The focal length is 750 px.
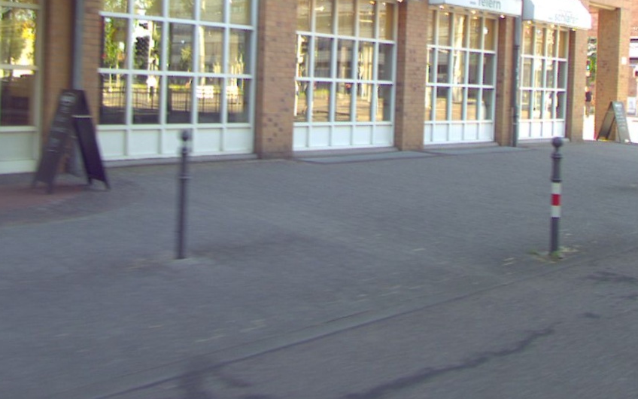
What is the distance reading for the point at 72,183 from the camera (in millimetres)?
8919

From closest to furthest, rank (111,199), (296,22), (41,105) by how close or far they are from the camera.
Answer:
(111,199) → (41,105) → (296,22)

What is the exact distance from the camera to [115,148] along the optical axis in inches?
420

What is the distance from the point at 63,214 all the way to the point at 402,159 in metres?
7.37

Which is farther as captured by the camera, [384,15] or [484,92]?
[484,92]

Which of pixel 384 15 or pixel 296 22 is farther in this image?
pixel 384 15

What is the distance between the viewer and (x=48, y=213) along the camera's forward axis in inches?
276

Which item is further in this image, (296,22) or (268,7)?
(296,22)

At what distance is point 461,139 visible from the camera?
17086mm

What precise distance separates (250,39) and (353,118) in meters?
3.00

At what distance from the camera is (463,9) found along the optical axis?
54.5ft

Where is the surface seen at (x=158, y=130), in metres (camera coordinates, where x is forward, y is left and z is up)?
(11.18, 2.44, 1.00)

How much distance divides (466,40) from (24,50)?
33.3ft

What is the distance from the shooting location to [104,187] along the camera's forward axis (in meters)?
8.61

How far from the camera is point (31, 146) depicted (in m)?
9.71

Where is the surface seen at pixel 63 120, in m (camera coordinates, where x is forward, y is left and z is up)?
(8.39, 2.96, 0.87)

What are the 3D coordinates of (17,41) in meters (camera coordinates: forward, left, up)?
(10.73, 4.55, 2.27)

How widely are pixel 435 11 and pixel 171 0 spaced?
22.7 feet

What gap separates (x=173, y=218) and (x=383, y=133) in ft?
28.0

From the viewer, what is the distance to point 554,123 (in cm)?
2049

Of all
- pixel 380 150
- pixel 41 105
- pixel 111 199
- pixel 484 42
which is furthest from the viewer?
pixel 484 42

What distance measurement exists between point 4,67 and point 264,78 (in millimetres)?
4395

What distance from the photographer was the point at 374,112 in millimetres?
14849
